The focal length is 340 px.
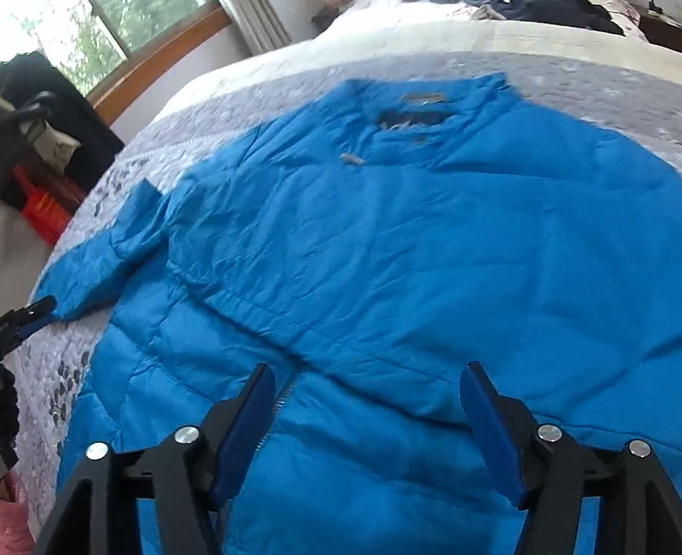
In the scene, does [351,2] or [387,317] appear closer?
[387,317]

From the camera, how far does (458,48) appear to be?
0.352 m

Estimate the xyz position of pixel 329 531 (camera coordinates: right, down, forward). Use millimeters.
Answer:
(-8, 116, 121)

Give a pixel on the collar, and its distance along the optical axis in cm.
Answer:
[420,100], 28.0 cm

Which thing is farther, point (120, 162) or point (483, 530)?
point (120, 162)

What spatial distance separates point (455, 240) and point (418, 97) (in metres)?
0.185

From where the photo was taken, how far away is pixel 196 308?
238 millimetres

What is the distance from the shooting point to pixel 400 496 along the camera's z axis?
12.4 centimetres

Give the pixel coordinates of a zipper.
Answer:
[281, 398]

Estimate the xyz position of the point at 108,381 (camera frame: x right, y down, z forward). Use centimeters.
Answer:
(-20.5, 8.9, 23.1)

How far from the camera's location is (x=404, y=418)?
0.144m

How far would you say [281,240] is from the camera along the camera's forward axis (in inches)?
9.18

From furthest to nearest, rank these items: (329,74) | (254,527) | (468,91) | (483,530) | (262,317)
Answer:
(329,74), (468,91), (262,317), (254,527), (483,530)

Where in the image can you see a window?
(84,1)

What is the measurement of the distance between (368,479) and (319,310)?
0.317 feet

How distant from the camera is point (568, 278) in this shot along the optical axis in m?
0.140

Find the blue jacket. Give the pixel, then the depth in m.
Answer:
[420, 257], 0.185 m

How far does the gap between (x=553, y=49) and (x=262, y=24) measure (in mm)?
1968

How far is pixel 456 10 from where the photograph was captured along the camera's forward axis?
124.6 centimetres

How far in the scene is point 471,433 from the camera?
0.129m

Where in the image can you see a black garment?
(564,1)

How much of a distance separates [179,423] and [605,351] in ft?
0.801
